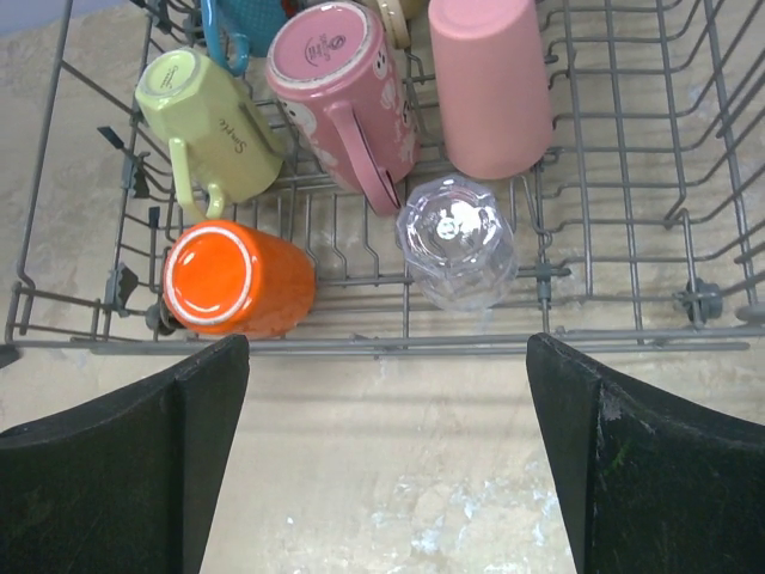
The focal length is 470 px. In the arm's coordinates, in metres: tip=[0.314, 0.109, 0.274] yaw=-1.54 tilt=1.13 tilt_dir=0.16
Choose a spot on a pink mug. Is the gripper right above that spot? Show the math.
Pink mug: at (330, 71)
Spot straight below the gripper: (475, 377)
Error right in the image ≈ -0.065 m
Error up in the image ≈ 0.188 m
Image right, in the arm's axes = (cos(yaw), sin(yaw)) = (cos(-1.54), sin(-1.54)) = (0.031, -1.000)
Image up, in the arm's axes = (-sin(yaw), cos(yaw)) = (1.000, 0.031)
Move = error right × image right + error up × image up = -0.065 × (0.031, -1.000) + 0.188 × (1.000, 0.031) = (0.186, 0.071) m
Target = tip + move = (0.314, 0.109) + (0.186, 0.071) = (0.500, 0.180) m
Distance to move = √(0.186² + 0.071²) = 0.199 m
Lined up (within 0.02 m)? 0.199 ≥ 0.02, so no
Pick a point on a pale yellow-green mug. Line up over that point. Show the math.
Pale yellow-green mug: at (189, 101)
Spot straight below the gripper: (475, 377)
Error right in the image ≈ -0.179 m
Error up in the image ≈ 0.196 m
Image right, in the arm's axes = (cos(yaw), sin(yaw)) = (cos(-1.54), sin(-1.54)) = (0.031, -1.000)
Image up, in the arm's axes = (-sin(yaw), cos(yaw)) = (1.000, 0.031)
Move = error right × image right + error up × image up = -0.179 × (0.031, -1.000) + 0.196 × (1.000, 0.031) = (0.190, 0.185) m
Target = tip + move = (0.314, 0.109) + (0.190, 0.185) = (0.504, 0.294) m
Distance to move = √(0.190² + 0.185²) = 0.265 m
Already lined up (within 0.02 m)? 0.265 ≥ 0.02, so no
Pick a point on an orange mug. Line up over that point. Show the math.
Orange mug: at (234, 278)
Spot straight below the gripper: (475, 377)
Error right in the image ≈ -0.147 m
Error up in the image ≈ 0.066 m
Image right, in the arm's axes = (cos(yaw), sin(yaw)) = (cos(-1.54), sin(-1.54)) = (0.031, -1.000)
Image up, in the arm's axes = (-sin(yaw), cos(yaw)) = (1.000, 0.031)
Move = error right × image right + error up × image up = -0.147 × (0.031, -1.000) + 0.066 × (1.000, 0.031) = (0.061, 0.149) m
Target = tip + move = (0.314, 0.109) + (0.061, 0.149) = (0.375, 0.258) m
Distance to move = √(0.061² + 0.149²) = 0.161 m
Already lined up (within 0.02 m)? 0.161 ≥ 0.02, so no
